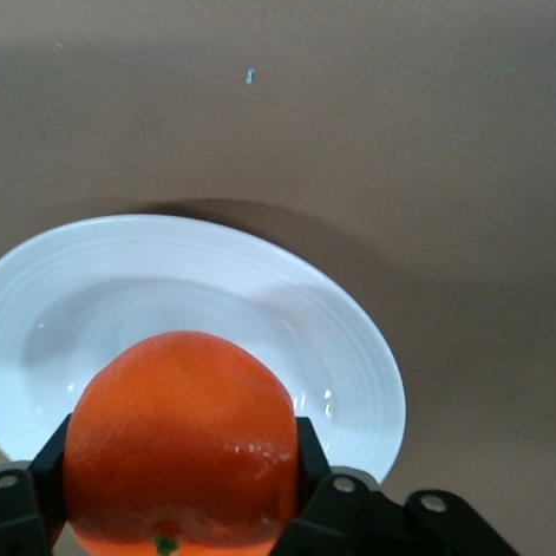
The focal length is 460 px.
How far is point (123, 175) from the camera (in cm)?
19.9
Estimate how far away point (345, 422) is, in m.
0.22
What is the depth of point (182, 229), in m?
0.18
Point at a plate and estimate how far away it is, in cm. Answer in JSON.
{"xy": [97, 285], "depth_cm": 20.7}
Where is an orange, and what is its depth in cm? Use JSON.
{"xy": [181, 449], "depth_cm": 12.6}
